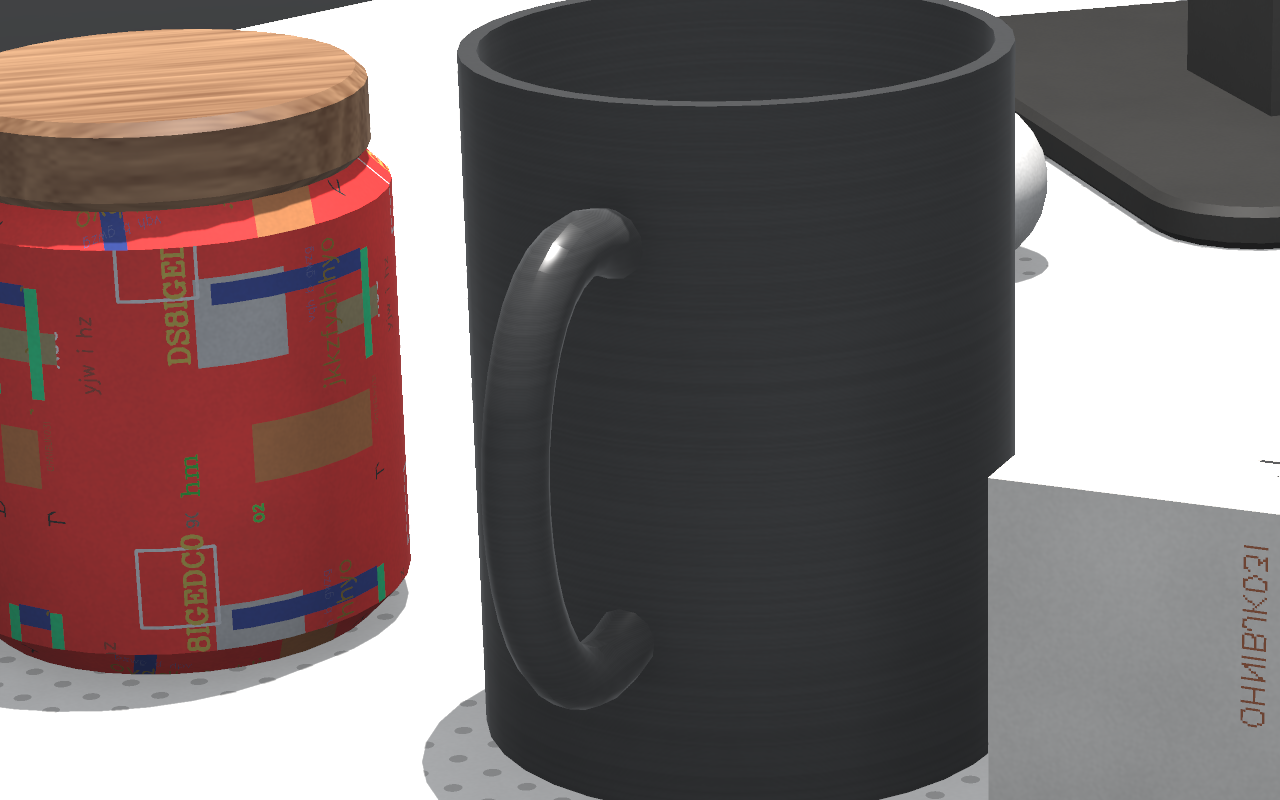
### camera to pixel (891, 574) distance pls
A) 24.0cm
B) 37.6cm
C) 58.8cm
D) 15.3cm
C

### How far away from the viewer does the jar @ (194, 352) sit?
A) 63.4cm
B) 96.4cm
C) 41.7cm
A

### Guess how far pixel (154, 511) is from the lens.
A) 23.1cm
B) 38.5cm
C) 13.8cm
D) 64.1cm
D

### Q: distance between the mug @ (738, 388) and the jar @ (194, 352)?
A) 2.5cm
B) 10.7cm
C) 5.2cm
B

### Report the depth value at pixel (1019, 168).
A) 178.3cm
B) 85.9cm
B

